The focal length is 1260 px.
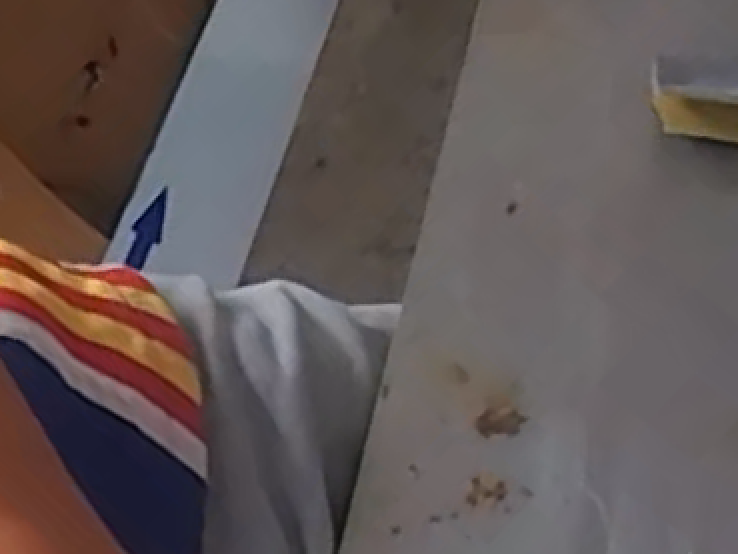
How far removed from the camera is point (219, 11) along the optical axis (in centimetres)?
175.4

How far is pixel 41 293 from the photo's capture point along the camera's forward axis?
439 mm

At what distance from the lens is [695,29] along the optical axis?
571mm

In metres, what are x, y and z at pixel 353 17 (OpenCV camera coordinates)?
(-0.021, -0.360, 1.766)

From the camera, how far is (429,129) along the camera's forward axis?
1653mm

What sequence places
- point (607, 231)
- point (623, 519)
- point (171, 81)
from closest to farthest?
point (623, 519), point (607, 231), point (171, 81)

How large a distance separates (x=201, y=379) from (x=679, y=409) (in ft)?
0.575

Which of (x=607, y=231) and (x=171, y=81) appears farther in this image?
(x=171, y=81)

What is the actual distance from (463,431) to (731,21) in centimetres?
24.3

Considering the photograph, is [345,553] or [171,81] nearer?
[345,553]

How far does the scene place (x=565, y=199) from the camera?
0.527m

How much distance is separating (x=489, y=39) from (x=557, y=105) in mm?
52

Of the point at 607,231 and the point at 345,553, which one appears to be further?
the point at 607,231

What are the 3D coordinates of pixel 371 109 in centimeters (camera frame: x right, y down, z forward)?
(0.4, -21.8, 165.6)

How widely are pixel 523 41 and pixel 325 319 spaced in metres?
0.169

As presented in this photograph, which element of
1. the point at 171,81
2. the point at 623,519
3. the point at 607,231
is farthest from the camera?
the point at 171,81

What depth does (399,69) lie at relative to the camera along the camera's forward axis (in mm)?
1724

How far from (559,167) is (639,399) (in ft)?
0.378

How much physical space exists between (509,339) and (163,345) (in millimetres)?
133

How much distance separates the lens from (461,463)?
0.451 metres

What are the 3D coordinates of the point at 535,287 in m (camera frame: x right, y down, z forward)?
(0.067, 0.004, 0.505)

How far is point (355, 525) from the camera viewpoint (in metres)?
0.442

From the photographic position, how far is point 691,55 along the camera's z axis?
555 mm
